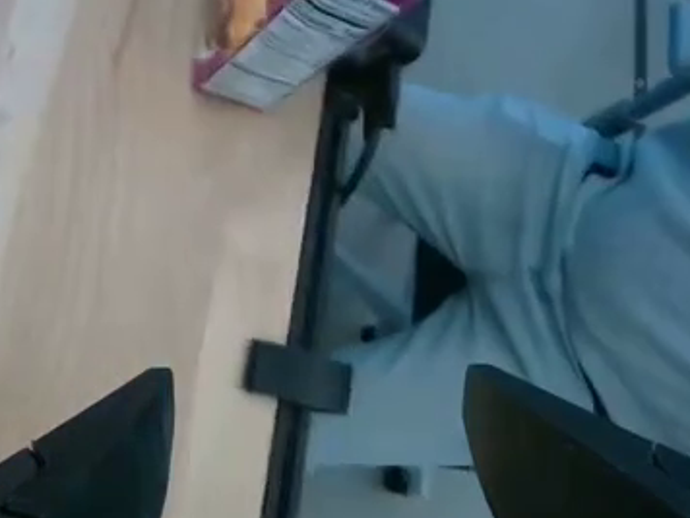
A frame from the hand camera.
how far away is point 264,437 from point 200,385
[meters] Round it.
approx 0.04 m
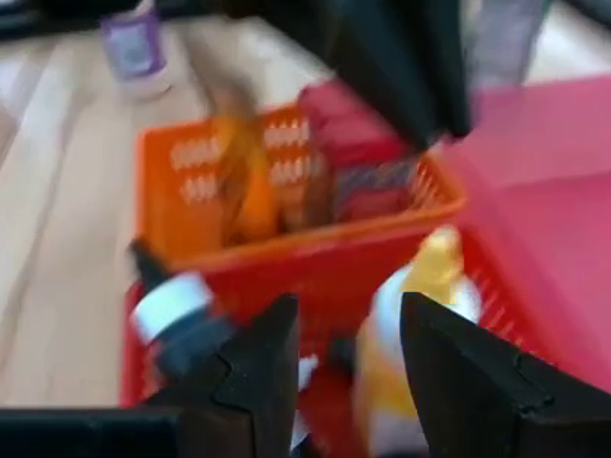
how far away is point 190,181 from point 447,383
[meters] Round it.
approx 0.24 m
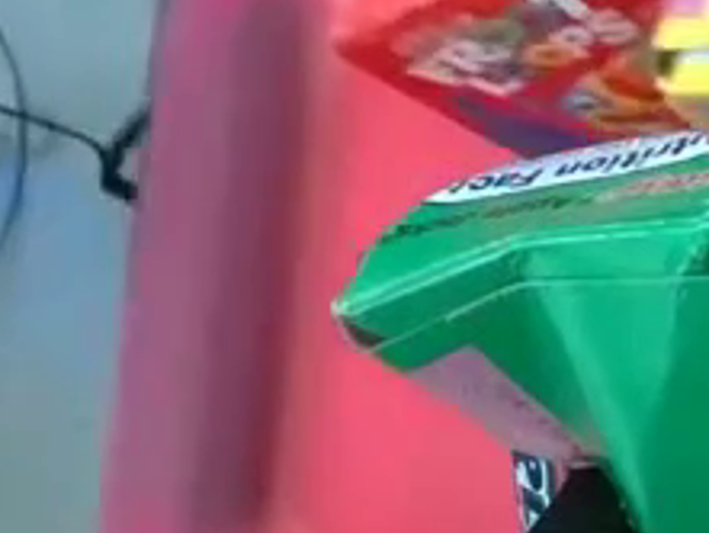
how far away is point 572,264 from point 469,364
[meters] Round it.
approx 0.02 m
